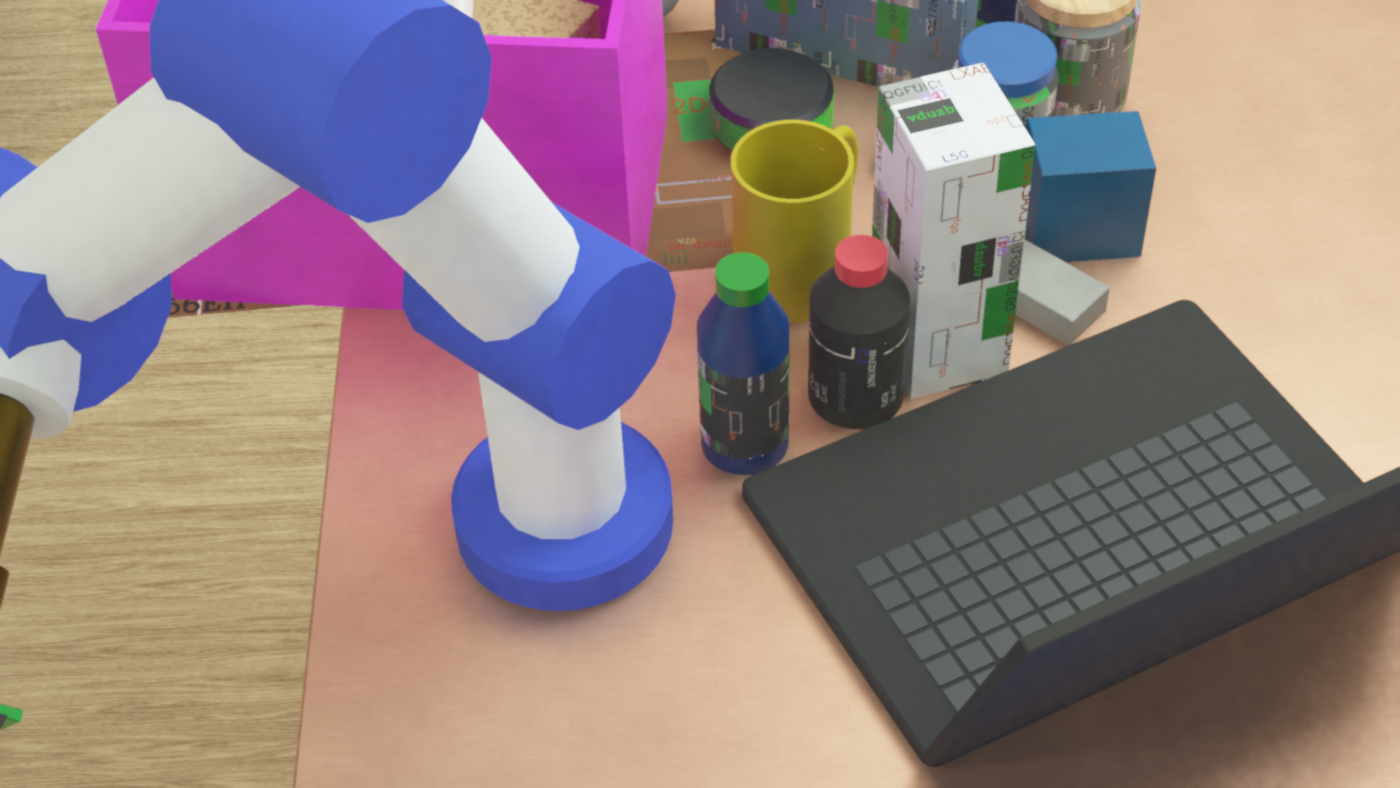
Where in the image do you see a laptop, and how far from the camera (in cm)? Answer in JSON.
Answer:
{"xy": [1067, 526], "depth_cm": 125.0}

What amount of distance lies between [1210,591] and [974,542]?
0.687 feet

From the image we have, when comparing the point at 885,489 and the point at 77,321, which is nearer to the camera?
the point at 77,321

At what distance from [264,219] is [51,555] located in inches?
36.26

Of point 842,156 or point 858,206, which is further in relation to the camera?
point 858,206

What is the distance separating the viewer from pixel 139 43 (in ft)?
4.104

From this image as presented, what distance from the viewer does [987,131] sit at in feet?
3.981

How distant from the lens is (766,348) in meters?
1.224

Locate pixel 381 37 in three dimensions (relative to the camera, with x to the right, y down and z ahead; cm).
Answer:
(-12.4, -13.9, 85.3)

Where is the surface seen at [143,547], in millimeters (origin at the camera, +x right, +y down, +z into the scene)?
(-549, 151, 2152)

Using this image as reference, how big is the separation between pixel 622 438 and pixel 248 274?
0.935 feet

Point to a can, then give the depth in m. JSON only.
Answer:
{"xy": [768, 92], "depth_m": 1.477}

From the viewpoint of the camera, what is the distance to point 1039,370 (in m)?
1.332

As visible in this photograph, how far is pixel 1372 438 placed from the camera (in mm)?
1305

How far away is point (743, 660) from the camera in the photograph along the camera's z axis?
1.209m

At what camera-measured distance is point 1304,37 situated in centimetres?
155.6

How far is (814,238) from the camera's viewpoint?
4.358 ft

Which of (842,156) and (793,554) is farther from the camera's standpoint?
(842,156)

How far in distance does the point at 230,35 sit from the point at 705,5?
760 mm
